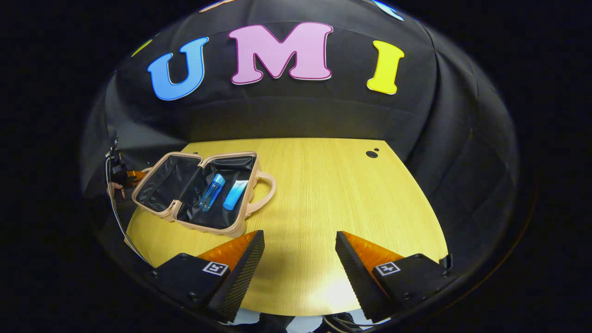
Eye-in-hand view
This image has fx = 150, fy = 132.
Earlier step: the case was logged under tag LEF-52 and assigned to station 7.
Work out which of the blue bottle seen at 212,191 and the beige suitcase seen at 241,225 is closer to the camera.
beige suitcase
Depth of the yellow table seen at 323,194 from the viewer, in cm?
44.7
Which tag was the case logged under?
The case was logged under tag LEF-52.
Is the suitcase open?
Yes, the suitcase is lying open.
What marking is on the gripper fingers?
Each gripper finger has a small black-and-white square marker on it.
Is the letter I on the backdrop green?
No, it's yellow.
